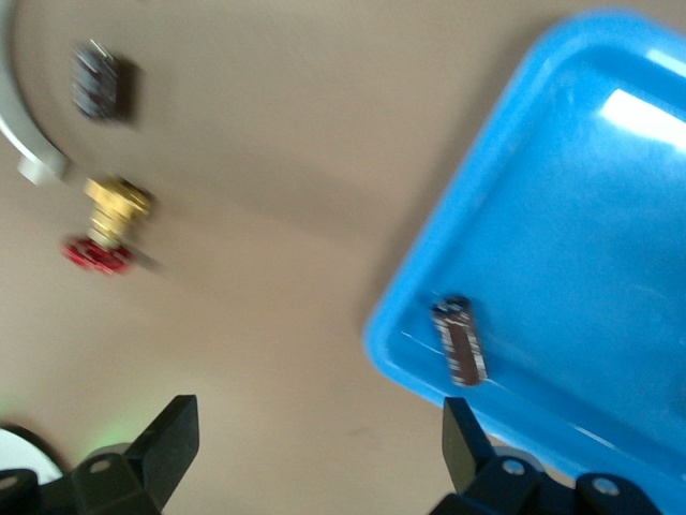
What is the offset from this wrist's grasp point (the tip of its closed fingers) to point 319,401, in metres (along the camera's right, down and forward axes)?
(-0.014, 0.068, 0.222)

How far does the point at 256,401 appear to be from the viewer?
40.8 cm

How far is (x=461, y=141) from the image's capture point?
266 mm

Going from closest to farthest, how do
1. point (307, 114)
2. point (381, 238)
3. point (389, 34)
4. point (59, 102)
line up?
point (389, 34)
point (307, 114)
point (381, 238)
point (59, 102)

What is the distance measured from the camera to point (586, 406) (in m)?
0.315

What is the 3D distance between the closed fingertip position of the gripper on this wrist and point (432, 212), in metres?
0.173

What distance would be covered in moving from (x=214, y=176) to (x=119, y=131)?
8.7cm

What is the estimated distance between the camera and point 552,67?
213mm

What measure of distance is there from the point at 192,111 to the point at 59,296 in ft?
0.850

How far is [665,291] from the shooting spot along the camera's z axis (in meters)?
0.268

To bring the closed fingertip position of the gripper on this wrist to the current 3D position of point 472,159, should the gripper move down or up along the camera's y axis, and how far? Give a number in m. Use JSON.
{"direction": "up", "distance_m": 0.121}

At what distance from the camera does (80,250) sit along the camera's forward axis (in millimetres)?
340

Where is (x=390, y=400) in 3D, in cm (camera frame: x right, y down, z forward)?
(3.9, 12.2, 36.5)

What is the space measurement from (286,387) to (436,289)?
177mm

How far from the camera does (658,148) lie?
238 mm

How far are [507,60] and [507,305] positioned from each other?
162mm

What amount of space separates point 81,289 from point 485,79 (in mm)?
405

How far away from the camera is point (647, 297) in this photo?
0.894 feet

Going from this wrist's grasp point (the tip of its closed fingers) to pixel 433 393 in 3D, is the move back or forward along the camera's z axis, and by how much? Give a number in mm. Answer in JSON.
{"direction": "forward", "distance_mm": 147}

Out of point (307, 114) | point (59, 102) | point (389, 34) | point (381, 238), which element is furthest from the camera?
point (59, 102)

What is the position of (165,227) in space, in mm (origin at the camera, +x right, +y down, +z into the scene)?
(-154, -29, 353)

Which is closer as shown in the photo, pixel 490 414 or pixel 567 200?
pixel 567 200

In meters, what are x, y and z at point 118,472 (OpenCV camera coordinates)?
(-0.056, 0.052, 0.101)

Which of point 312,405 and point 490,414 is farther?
point 312,405

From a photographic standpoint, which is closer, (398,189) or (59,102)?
(398,189)

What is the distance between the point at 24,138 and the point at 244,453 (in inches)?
14.06

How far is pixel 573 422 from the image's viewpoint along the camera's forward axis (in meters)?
0.320
